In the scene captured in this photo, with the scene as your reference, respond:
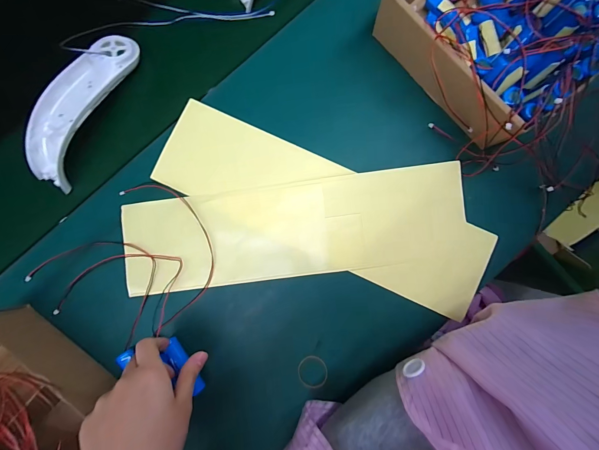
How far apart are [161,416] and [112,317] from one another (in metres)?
0.166

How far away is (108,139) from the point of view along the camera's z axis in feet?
1.349

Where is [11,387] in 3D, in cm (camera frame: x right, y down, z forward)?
(-26.8, 15.2, 28.1)

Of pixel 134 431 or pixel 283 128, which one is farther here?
pixel 283 128

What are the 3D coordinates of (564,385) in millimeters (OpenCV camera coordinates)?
(170, 103, 193)

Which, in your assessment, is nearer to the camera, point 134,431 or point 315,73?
point 134,431

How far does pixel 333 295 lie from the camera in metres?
0.352

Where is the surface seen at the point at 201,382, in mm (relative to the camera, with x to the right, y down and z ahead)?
(-109, 174, 332)

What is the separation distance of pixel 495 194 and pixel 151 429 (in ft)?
1.345

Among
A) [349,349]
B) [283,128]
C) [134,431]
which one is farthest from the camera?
[283,128]

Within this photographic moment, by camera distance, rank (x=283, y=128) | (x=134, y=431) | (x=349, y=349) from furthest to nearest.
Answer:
(x=283, y=128) > (x=349, y=349) > (x=134, y=431)

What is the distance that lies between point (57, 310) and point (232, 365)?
8.49 inches

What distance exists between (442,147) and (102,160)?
1.453 feet

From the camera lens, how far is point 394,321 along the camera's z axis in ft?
1.104

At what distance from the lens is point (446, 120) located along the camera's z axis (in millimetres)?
353

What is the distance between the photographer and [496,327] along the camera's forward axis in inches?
9.63

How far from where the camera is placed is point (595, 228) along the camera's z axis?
68.5cm

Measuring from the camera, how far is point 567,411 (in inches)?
7.09

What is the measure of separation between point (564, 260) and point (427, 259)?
484 millimetres

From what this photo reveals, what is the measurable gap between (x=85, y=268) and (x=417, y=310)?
1.305 ft

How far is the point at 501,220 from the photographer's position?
1.158 feet

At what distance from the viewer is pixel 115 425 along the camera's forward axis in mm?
224

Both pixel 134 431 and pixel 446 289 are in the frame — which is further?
pixel 446 289
